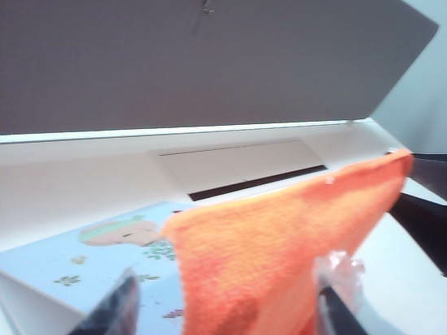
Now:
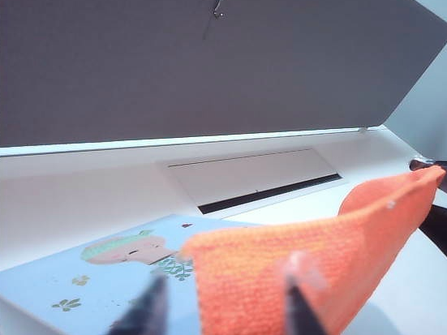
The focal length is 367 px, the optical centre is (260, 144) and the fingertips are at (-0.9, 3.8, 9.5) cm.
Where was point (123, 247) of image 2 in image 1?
[117, 231]
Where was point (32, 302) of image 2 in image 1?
[35, 278]
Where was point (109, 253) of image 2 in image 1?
[104, 236]
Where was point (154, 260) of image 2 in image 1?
[147, 243]
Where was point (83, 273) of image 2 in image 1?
[81, 253]
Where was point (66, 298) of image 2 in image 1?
[66, 275]
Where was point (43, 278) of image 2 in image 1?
[43, 258]
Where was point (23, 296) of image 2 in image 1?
[26, 273]
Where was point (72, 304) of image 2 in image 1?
[72, 280]
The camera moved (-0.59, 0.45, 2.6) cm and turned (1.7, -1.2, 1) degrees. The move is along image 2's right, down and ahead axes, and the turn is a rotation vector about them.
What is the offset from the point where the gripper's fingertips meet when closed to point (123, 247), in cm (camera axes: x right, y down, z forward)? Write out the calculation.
Same point in image 1: (117, 231)
Lens distortion: small
With the camera's turn undone = (117, 231) rotated by (-1.7, 1.2, -1) degrees = (126, 244)
Disparity in x = 126 - 123 = 3 px, too small to triangulate
Estimated depth ≈ 32.9 cm
Right of the camera = (x - centre x) × depth / focal length = (123 - 260) × 32.9 / 367 = -12.3 cm
Down from the camera = (y - centre y) × depth / focal length = (247 - 144) × 32.9 / 367 = 9.2 cm
Offset = (right, down, depth) - fingertips = (-12.3, 9.2, 32.9) - (-0.9, 3.8, 9.5) = (-11.4, 5.4, 23.4) cm
Would the fingertips close on that exact spot? no
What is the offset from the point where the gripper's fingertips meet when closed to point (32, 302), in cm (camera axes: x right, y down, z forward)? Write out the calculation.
Same point in image 1: (35, 278)
Lens distortion: small, but the shift is too small to rely on once the turn is undone
Estimated depth ≈ 23.6 cm
Right of the camera = (x - centre x) × depth / focal length = (32 - 260) × 23.6 / 367 = -14.7 cm
Down from the camera = (y - centre y) × depth / focal length = (302 - 144) × 23.6 / 367 = 10.2 cm
Offset = (right, down, depth) - fingertips = (-14.7, 10.2, 23.6) - (-0.9, 3.8, 9.5) = (-13.8, 6.4, 14.1) cm
Would the fingertips close on that exact spot? no
